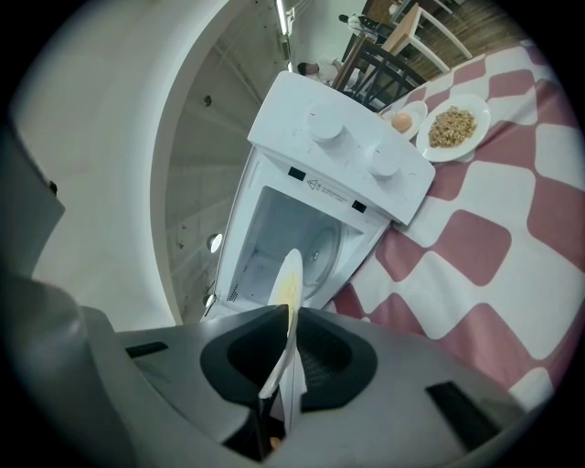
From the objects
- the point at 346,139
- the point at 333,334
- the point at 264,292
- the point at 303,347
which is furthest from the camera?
the point at 264,292

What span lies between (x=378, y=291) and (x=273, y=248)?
402 millimetres

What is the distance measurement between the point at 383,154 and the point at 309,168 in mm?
80

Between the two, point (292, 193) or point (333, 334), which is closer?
point (333, 334)

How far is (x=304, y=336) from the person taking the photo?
0.09m

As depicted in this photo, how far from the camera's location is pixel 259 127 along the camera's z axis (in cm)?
12.4

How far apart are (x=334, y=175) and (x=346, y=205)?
5.2 centimetres

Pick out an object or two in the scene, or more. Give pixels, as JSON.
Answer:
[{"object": "plate", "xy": [286, 286]}]

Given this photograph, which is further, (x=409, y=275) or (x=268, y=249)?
(x=268, y=249)

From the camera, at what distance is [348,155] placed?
12.3cm

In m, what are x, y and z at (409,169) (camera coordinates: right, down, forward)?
(0.135, -0.074, 0.119)

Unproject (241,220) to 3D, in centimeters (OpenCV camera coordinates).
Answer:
(-7.6, -2.1, 20.6)

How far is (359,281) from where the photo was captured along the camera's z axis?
0.714 feet

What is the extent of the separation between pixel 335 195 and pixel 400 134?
105mm

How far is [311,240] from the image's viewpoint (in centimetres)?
49.1

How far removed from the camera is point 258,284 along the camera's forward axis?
390mm

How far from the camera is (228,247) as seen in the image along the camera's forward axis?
0.757ft

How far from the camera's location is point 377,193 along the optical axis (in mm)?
133
